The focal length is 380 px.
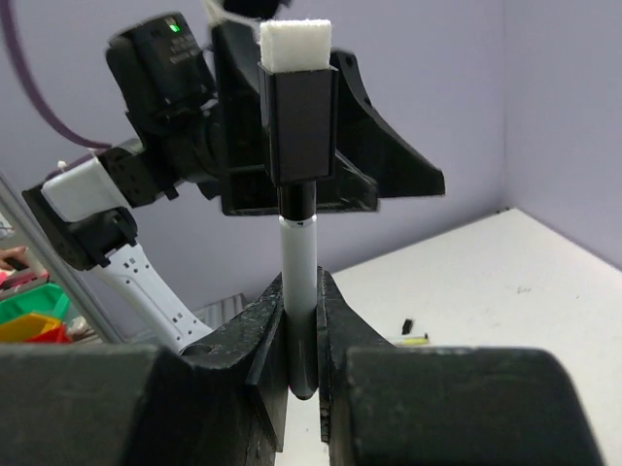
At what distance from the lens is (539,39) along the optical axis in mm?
715

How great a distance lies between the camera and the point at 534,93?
774 millimetres

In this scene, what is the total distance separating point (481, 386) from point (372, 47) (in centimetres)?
81.0

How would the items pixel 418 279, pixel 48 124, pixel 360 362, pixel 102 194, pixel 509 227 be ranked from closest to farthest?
pixel 360 362, pixel 102 194, pixel 48 124, pixel 418 279, pixel 509 227

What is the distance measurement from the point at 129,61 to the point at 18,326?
3.121 ft

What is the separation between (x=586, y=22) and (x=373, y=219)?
535mm

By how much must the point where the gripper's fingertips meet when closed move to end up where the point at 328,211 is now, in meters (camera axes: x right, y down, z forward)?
(0.010, -0.028, 0.029)

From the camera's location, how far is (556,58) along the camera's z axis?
2.273ft

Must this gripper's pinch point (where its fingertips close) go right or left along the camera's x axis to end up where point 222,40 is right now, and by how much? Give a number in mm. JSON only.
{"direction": "left", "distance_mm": 43}

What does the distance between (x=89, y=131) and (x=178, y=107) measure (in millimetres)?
534

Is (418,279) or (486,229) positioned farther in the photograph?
(486,229)

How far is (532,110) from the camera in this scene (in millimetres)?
794

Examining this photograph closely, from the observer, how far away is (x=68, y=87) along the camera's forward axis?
0.650 m

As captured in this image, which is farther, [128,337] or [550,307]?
[128,337]

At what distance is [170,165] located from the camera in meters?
0.312

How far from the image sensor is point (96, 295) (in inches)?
31.62

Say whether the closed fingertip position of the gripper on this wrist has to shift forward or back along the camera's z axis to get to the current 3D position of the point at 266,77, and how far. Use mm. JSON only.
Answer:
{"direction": "back", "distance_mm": 76}

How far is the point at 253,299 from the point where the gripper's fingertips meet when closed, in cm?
80.5

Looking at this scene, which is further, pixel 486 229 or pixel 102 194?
pixel 486 229

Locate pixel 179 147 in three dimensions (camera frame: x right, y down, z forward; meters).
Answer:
(-0.106, -0.064, 0.288)

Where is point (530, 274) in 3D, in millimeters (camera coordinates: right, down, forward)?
(420, 86, 751)

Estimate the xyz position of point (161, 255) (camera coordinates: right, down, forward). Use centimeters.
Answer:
(-34.1, 5.4, 82.9)

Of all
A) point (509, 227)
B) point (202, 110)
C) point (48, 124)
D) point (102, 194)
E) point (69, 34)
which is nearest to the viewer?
point (202, 110)

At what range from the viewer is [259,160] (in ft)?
0.675

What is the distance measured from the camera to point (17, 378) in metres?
0.033

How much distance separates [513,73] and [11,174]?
1.015 metres

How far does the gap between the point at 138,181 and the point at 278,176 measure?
282 millimetres
